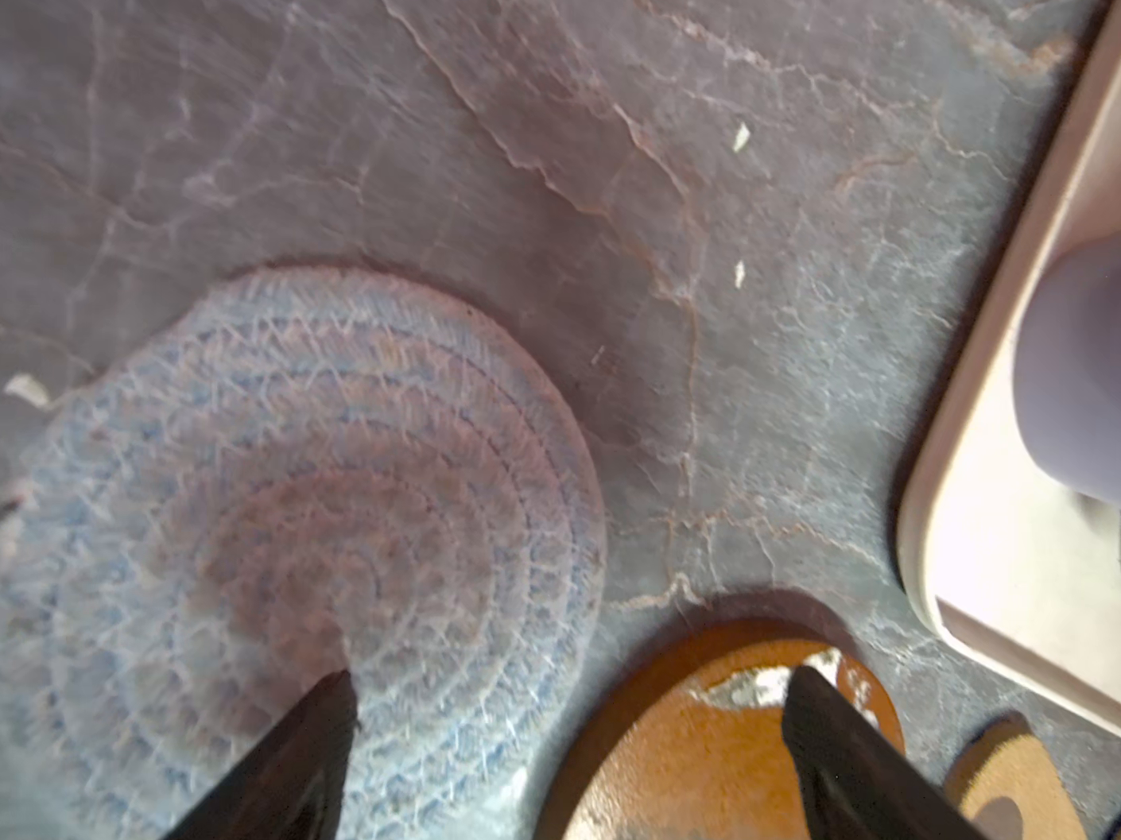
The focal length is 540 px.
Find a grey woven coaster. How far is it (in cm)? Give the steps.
Position in the image: (300, 498)
Endpoints: (131, 355), (466, 808)
Size in the image = sqrt((466 - 131)**2 + (808 - 355)**2) = 563 px
Actual size ~ 10.6 cm
Distance = focal length * actual size / size in the image = 540 * 10.6 / 563 = 10.2 cm
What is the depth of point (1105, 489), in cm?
15.4
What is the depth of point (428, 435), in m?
0.108
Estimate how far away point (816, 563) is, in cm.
14.8
